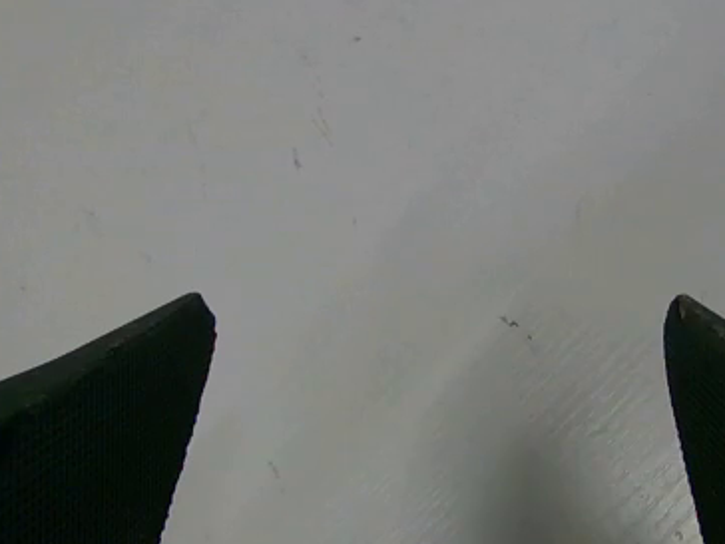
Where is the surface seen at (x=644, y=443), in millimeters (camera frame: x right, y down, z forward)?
(69, 42, 186)

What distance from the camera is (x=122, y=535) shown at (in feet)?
0.40

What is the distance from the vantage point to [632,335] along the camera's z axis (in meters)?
0.20

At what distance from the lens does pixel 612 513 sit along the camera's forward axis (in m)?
0.19

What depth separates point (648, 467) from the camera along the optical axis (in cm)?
18.4

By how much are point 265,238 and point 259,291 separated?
19 mm

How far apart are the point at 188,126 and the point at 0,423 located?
0.736 feet

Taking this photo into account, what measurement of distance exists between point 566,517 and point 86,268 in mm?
201

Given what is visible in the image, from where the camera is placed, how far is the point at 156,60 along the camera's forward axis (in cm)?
32.7

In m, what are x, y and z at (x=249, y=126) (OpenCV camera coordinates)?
(-0.040, -0.053, 0.288)

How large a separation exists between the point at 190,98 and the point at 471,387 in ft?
0.55

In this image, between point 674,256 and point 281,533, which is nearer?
point 674,256

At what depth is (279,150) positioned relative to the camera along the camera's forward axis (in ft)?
0.91

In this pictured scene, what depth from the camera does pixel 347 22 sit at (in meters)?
0.28

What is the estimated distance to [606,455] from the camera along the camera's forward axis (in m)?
0.19

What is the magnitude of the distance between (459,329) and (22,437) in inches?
5.59

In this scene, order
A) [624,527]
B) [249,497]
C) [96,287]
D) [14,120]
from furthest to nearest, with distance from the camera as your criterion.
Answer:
[14,120] → [96,287] → [249,497] → [624,527]

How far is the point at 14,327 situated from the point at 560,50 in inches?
8.91

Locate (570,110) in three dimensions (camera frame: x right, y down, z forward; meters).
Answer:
(0.062, -0.048, 0.225)

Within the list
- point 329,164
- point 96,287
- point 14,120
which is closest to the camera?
point 329,164

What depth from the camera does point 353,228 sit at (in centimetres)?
25.1

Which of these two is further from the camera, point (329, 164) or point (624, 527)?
point (329, 164)
